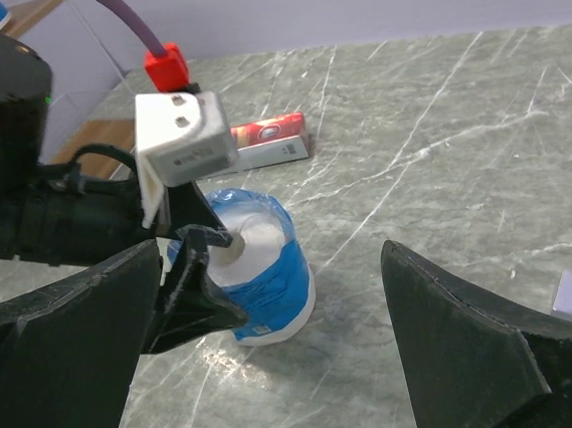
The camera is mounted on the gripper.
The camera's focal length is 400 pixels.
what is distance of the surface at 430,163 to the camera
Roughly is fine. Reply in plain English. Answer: It's roughly 476 millimetres from the lens.
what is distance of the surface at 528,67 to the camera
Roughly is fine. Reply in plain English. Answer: It's roughly 525 millimetres from the lens.
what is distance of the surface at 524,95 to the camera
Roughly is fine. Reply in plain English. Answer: It's roughly 496 millimetres from the lens.
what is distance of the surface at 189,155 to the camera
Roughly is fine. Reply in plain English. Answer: It's roughly 192 millimetres from the lens.
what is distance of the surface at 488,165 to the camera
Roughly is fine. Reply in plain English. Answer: It's roughly 448 millimetres from the lens.
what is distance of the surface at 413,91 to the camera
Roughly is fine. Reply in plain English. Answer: It's roughly 567 millimetres from the lens.
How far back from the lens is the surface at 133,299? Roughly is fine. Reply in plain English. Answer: The camera is 123 millimetres from the surface at 133,299.
